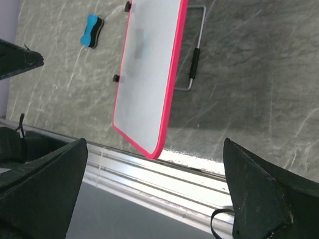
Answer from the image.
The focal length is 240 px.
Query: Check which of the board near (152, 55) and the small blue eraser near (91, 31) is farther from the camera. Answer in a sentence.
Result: Of the board near (152, 55) and the small blue eraser near (91, 31), the more distant from the viewpoint is the small blue eraser.
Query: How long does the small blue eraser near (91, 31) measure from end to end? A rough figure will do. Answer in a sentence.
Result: Physically, the small blue eraser near (91, 31) is about 7 cm in length.
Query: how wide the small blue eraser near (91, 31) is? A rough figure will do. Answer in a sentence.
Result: Width-wise, the small blue eraser near (91, 31) comes in at 3 cm.
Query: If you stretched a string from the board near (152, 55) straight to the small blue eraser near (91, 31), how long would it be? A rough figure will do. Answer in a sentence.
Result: The Euclidean distance from the board near (152, 55) to the small blue eraser near (91, 31) measures 32 cm.
